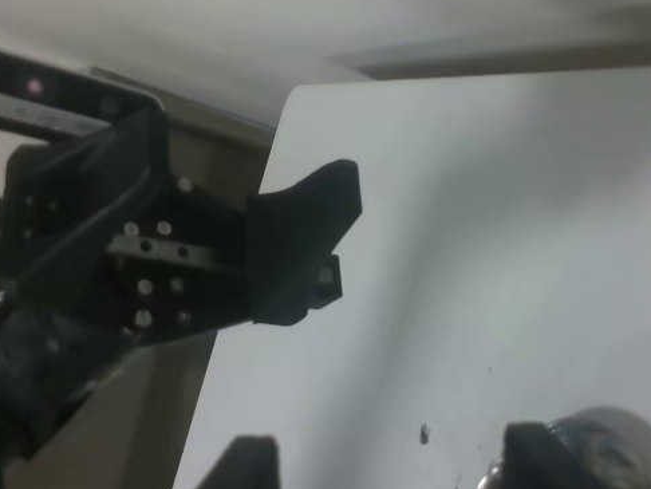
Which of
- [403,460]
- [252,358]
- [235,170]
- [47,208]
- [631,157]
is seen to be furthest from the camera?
[235,170]

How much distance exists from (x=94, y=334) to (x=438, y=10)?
31.7 cm

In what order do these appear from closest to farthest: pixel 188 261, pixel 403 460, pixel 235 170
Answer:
pixel 188 261 < pixel 403 460 < pixel 235 170

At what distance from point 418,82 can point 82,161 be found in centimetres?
35.0

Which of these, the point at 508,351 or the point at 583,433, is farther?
the point at 508,351

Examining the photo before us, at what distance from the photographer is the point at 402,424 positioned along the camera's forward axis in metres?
0.46

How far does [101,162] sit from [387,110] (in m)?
0.37

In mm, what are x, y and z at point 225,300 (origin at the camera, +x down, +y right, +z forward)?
(21, -37, 298)

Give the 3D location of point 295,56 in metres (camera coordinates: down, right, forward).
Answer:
(-0.165, -0.026, 0.721)

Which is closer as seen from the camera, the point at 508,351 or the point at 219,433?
the point at 508,351

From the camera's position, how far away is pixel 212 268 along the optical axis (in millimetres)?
294

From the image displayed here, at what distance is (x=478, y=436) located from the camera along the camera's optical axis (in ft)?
1.28

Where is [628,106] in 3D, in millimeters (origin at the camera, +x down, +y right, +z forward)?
(-62, 136, 363)

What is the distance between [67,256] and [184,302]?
61 millimetres

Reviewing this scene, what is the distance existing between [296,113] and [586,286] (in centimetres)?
44.4

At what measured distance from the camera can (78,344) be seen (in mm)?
288

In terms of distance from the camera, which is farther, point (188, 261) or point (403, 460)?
point (403, 460)

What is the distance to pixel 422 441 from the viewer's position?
0.43 meters

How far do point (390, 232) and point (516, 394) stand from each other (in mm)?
176

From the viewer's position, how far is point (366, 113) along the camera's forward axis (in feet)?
2.01

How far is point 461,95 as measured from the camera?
1.628 ft

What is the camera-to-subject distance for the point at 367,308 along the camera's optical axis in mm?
527

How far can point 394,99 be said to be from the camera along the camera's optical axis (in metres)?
0.57
